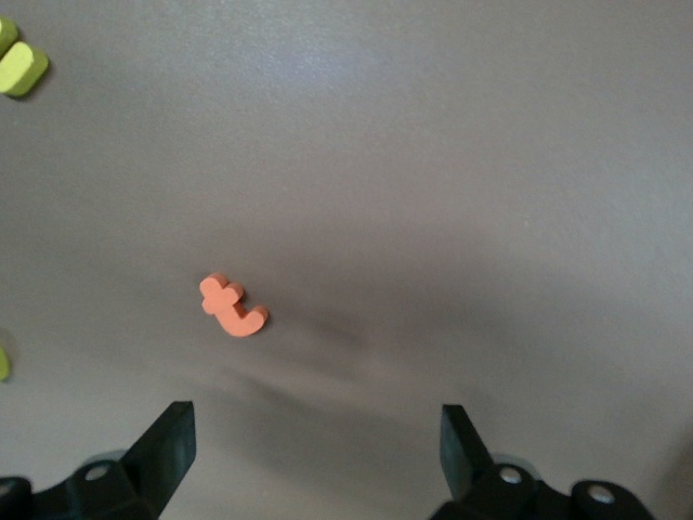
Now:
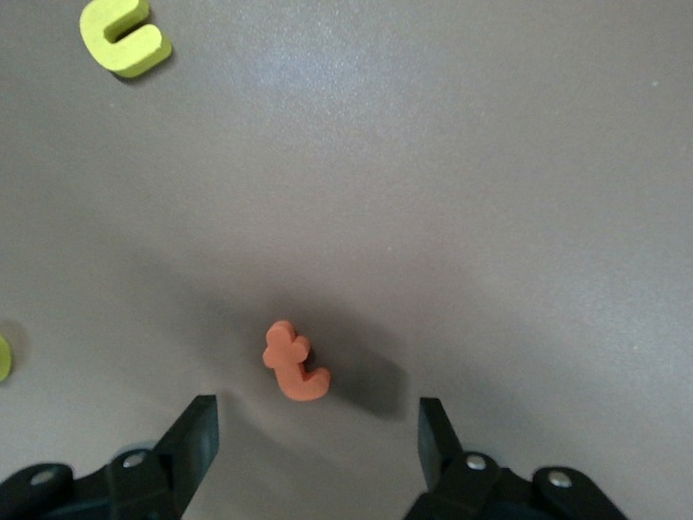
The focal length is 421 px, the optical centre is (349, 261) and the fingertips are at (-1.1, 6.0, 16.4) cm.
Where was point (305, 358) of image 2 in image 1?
[238, 300]
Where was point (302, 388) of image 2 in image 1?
[242, 325]
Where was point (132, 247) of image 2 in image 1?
[72, 242]
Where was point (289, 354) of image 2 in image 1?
[223, 299]
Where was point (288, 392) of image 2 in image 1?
[232, 331]
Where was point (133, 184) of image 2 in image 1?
[56, 188]
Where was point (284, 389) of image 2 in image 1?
[227, 329]
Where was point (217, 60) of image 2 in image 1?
[95, 58]
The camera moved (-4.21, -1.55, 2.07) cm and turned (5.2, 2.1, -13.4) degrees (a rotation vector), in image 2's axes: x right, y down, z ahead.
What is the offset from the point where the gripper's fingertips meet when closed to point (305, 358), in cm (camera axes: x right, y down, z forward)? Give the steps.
Match in image 1: (238, 300)
Lens distortion: small
Without the rotation = (238, 300) rotated by (-5.2, -2.1, 13.4) degrees = (210, 310)
Disparity in x = 210 − 305 = -95 px
Pixels from centre = 210 − 349 = -139 px
Depth = (focal length × move right − pixels from centre × move ahead) / disparity = (421 × (-4.21) − (-139) × 2.07) / (-95) = (-1772.41 − (-287.73)) / (-95) = -1484.68 / (-95) = 15.6 cm
Right of the camera = (x − centre x) × depth / focal length = (305 − 349) × 15.6 / 421 = -1.6 cm
Down from the camera = (y − centre y) × depth / focal length = (358 − 261) × 15.6 / 421 = 3.6 cm
Offset = (right, down, depth) − fingertips = (-1.6, 3.6, 15.6) − (-1.1, 6.0, 16.4) = (-0.5, -2.4, -0.8) cm
Between the fingers? no
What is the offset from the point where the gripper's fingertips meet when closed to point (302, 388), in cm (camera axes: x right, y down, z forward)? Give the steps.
Match in image 1: (242, 325)
Lens distortion: small
Without the rotation = (242, 325) rotated by (-5.2, -2.1, 13.4) degrees = (207, 336)
Disparity in x = 207 − 302 = -95 px
Pixels from centre = 207 − 349 = -142 px
Depth = (focal length × move right − pixels from centre × move ahead) / disparity = (421 × (-4.21) − (-142) × 2.07) / (-95) = (-1772.41 − (-293.94)) / (-95) = -1478.47 / (-95) = 15.6 cm
Right of the camera = (x − centre x) × depth / focal length = (302 − 349) × 15.6 / 421 = -1.7 cm
Down from the camera = (y − centre y) × depth / focal length = (388 − 261) × 15.6 / 421 = 4.7 cm
Offset = (right, down, depth) − fingertips = (-1.7, 4.7, 15.6) − (-1.1, 6.0, 16.4) = (-0.6, -1.3, -0.8) cm
Between the fingers? maybe
